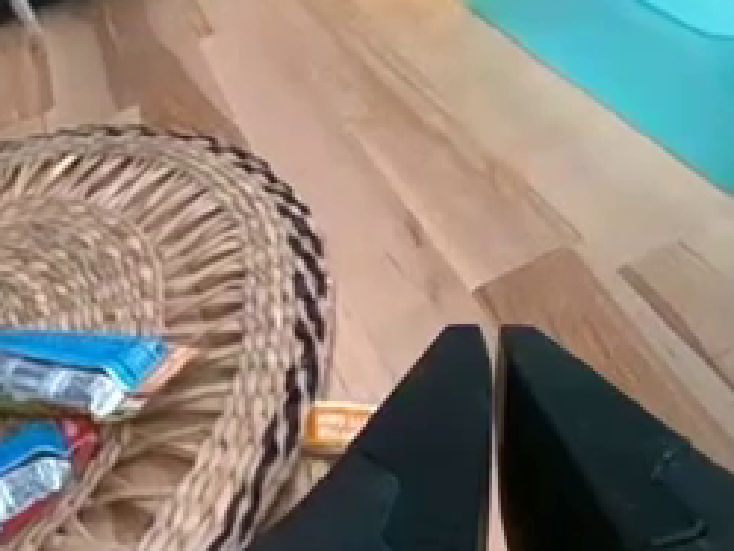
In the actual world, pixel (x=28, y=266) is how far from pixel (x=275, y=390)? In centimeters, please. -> around 15.7 centimeters
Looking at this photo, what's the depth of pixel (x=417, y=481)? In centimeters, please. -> around 7.1 centimeters
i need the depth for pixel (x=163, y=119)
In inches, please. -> around 19.8 inches
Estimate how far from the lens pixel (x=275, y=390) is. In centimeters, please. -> around 32.1 centimeters
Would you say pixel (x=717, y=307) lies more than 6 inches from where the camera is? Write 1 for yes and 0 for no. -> 1
